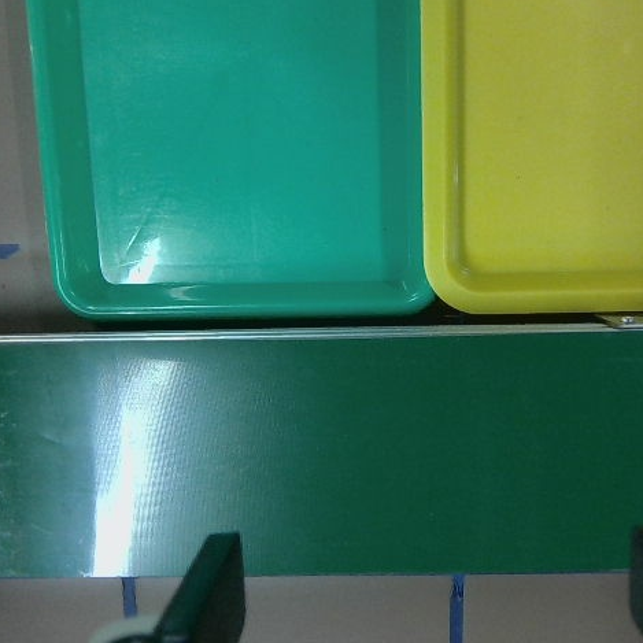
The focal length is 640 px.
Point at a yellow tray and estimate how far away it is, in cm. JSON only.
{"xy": [621, 132], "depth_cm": 41.5}
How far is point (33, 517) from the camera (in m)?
0.39
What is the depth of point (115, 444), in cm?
38.4
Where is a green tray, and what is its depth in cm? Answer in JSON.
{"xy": [228, 129], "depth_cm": 41.7}
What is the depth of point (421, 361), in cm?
37.1
